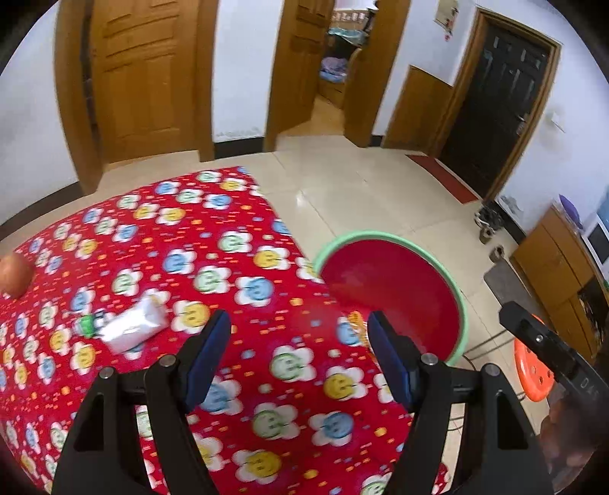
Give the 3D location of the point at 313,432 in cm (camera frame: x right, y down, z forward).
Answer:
(1.0, 15.6, 15.8)

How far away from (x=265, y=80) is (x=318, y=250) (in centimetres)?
107.3

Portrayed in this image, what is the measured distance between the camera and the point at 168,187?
33.1 cm

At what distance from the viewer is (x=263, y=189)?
1268 mm

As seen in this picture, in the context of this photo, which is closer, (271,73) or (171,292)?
(171,292)

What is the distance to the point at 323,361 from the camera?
20.3cm

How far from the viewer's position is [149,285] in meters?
0.220

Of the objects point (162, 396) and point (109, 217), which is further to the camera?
point (109, 217)

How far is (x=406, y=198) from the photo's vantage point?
1.475m

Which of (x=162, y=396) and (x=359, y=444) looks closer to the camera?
(x=162, y=396)

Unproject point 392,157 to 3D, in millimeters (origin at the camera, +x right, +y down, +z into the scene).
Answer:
(823, -856, 1893)

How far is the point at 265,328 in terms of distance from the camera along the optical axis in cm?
21.8

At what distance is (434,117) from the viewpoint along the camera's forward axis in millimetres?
1855

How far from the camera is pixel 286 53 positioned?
3.365 ft

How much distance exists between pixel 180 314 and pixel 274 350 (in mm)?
102

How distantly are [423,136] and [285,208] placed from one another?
6.264ft

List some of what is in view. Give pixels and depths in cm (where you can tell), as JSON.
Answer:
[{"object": "orange stool", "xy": [533, 375]}, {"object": "desk", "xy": [236, 366], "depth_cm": 18.8}, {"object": "crumpled white wrapper", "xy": [133, 326], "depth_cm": 16.6}, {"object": "round orange-brown fruit", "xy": [14, 275]}]

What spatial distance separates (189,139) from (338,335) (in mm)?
1664
